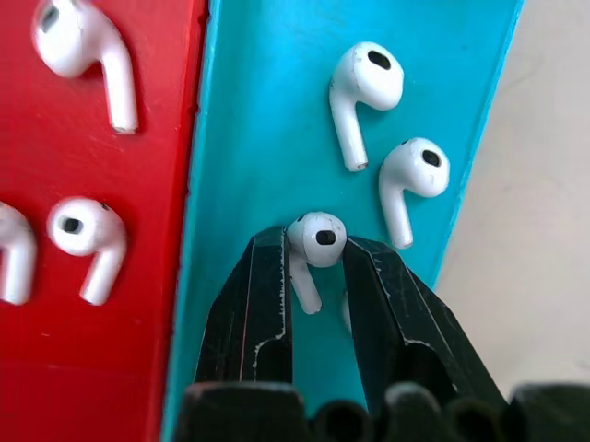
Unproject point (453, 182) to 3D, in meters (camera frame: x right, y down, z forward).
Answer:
(0.049, -0.011, 0.108)

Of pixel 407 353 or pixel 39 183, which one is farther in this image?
pixel 39 183

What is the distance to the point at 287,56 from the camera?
0.315 feet

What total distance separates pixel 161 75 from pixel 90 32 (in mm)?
17

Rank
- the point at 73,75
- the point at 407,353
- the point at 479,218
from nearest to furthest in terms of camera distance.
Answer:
the point at 407,353, the point at 73,75, the point at 479,218

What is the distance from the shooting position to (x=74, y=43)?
8.1 cm

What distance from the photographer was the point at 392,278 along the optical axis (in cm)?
7.4

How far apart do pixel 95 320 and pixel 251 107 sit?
0.080 meters

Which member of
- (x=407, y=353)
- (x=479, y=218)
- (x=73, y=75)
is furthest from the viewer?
(x=479, y=218)

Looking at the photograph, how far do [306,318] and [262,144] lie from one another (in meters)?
0.053

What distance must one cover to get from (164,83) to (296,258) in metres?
0.057

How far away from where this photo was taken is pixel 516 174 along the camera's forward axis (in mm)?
110

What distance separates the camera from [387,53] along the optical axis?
8.9 cm

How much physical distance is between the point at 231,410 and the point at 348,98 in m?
0.077

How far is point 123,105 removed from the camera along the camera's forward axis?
9.0cm

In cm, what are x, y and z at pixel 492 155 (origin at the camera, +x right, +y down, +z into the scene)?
(6.1, -1.9, 10.8)

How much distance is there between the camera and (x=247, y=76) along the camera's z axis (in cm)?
9.3

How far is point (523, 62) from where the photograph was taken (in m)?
0.101

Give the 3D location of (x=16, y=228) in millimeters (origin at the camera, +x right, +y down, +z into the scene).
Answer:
(-73, 2, 97)

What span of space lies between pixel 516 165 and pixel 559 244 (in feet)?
0.107

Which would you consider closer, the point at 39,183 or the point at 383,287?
the point at 383,287

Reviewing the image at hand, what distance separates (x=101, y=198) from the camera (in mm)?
101

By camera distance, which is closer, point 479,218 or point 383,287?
point 383,287
